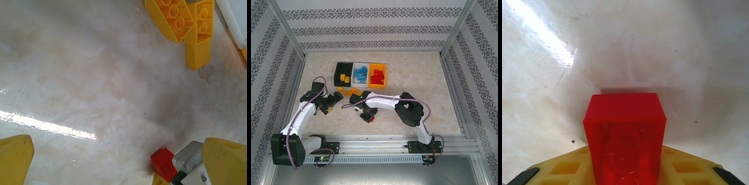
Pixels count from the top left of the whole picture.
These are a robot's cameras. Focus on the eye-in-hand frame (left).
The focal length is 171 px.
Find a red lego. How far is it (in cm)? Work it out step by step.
Pixel: (164, 163)
Opposite edges: (156, 172), (173, 154)
Apparent size = sqrt((173 - 156)^2 + (172 - 154)^2) = 25 px
Actual size ≈ 3.8 cm
Depth = focal length * actual size / apparent size = 171 * 3.8 / 25 = 26.0 cm
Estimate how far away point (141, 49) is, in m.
0.195
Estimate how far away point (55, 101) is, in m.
0.165
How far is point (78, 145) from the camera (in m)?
0.195
